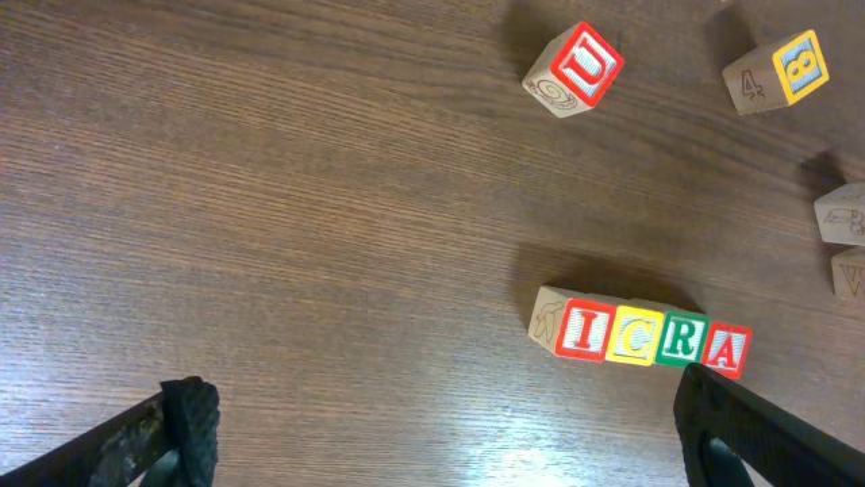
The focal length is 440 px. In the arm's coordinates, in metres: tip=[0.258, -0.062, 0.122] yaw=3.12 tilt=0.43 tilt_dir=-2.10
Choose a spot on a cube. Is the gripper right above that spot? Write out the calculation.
Cube: pixel (839, 209)
Where the gripper would land: (374, 287)
Offset right in the image: about 0.289 m
Offset up in the image: about 0.044 m
Image right, in the arm's axes = (cos(yaw), sin(yaw)) = (cos(3.12), sin(3.12)) = (-1.000, 0.022)
Image up, in the arm's axes = (-sin(yaw), cos(yaw)) = (-0.022, -1.000)
Move = offset right * image right + offset up * image up = 0.289 * (-1.000, 0.022) + 0.044 * (-0.022, -1.000) = (-0.290, -0.038) m
Target = tip + move = (0.258, -0.062) + (-0.290, -0.038) = (-0.032, -0.100) m
Distance to move = sqrt((-0.290)^2 + (-0.038)^2) = 0.292 m
Lined up (within 0.02 m)? 0.292 >= 0.02, so no
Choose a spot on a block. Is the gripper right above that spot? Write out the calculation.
Block: pixel (575, 69)
Where the gripper would land: (374, 287)
Offset right in the image: about 0.092 m
Offset up in the image: about 0.107 m
Image right, in the arm's axes = (cos(yaw), sin(yaw)) = (cos(3.12), sin(3.12)) = (-1.000, 0.022)
Image up, in the arm's axes = (-sin(yaw), cos(yaw)) = (-0.022, -1.000)
Move = offset right * image right + offset up * image up = 0.092 * (-1.000, 0.022) + 0.107 * (-0.022, -1.000) = (-0.094, -0.105) m
Target = tip + move = (0.258, -0.062) + (-0.094, -0.105) = (0.164, -0.167) m
Distance to move = sqrt((-0.094)^2 + (-0.105)^2) = 0.141 m
Lined up (within 0.02 m)? 0.141 >= 0.02, so no
